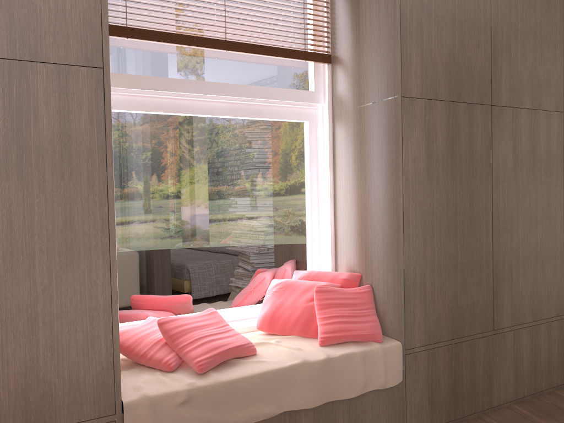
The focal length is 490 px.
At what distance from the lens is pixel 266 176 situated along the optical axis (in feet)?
9.70

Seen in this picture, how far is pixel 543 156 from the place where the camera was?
10.0 feet

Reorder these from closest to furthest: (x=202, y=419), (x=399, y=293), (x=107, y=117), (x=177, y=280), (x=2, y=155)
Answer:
(x=2, y=155) → (x=107, y=117) → (x=202, y=419) → (x=399, y=293) → (x=177, y=280)

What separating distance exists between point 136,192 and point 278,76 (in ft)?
3.53

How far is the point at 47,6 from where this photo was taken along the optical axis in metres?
1.74

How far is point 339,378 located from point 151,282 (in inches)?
43.6

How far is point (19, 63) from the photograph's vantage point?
1700 millimetres

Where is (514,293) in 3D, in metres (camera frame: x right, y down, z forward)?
(1.40, 0.50, 2.95)

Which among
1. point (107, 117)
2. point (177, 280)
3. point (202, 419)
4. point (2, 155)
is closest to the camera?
point (2, 155)

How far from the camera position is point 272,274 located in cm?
299

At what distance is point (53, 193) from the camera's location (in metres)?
1.76

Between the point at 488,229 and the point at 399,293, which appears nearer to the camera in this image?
the point at 399,293

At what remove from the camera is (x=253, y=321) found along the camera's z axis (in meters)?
2.87

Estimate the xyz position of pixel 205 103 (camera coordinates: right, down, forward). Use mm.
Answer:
(-432, -609, 2746)

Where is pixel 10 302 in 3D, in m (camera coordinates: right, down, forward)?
(-0.95, 0.32, 1.70)

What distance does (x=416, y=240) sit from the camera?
2579 millimetres

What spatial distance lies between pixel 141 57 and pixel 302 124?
1040 mm

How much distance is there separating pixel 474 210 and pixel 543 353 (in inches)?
44.0

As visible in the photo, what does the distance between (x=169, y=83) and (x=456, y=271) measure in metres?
1.87

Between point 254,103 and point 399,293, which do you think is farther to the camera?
point 254,103

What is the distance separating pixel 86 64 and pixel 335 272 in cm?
174

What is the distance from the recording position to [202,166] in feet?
9.08

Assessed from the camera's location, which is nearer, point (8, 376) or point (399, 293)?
point (8, 376)
